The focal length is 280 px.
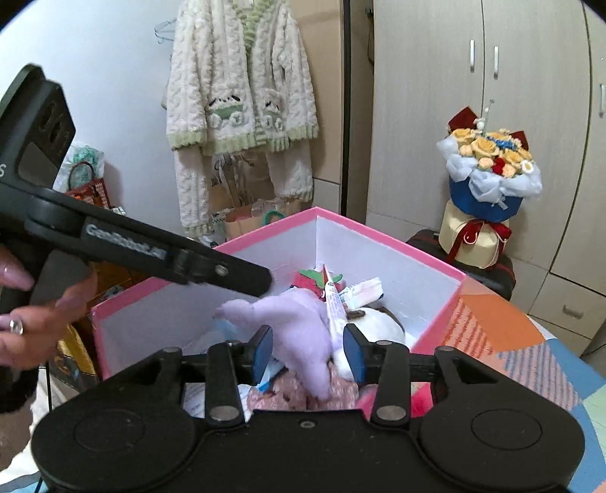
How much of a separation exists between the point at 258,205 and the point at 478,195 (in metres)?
0.865

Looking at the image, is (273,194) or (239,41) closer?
(239,41)

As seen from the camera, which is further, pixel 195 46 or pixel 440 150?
pixel 195 46

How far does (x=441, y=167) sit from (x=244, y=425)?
89.8 cm

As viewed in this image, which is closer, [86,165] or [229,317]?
[229,317]

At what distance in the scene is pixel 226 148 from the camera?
2.700 feet

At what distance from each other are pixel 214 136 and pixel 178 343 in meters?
0.728

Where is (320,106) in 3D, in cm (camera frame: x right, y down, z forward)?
(5.3, -63.6, 99.6)

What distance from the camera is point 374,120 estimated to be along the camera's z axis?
2.676ft

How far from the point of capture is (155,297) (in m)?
0.240

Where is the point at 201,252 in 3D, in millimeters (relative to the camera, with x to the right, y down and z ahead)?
(-50, -7, 128)

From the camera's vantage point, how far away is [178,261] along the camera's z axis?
116 mm

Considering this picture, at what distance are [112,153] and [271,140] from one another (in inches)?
31.78

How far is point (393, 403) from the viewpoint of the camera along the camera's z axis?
0.196ft

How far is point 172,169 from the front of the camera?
1310 mm

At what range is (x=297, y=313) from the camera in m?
0.225

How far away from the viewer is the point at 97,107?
85.6 cm

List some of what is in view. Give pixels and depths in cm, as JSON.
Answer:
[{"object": "box", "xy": [386, 237], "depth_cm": 28.8}, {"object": "tube", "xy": [333, 303], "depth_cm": 25.3}]
